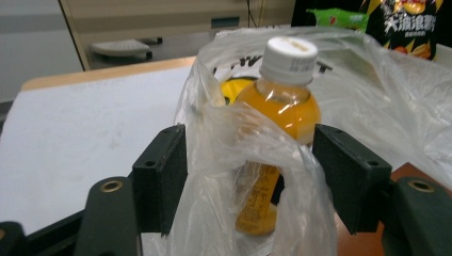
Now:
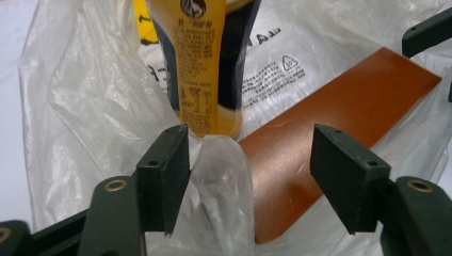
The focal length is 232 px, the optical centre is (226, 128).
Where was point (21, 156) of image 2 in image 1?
hidden
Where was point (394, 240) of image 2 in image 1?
on the gripper
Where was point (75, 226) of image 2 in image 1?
on the gripper
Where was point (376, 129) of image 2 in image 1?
hidden
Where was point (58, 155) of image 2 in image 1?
hidden
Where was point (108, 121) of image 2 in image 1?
hidden
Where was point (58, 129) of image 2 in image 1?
hidden
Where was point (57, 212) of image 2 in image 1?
out of view
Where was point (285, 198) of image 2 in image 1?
out of view
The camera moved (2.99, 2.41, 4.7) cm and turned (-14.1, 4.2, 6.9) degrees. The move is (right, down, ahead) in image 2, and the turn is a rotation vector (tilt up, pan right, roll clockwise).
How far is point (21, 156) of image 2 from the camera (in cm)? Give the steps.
Same point in image 1: hidden, so can't triangulate
Estimated depth ≈ 17.3 cm
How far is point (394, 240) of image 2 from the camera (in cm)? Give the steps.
Same point in image 1: it moves with the camera, so can't triangulate
Estimated depth ≈ 6.0 cm
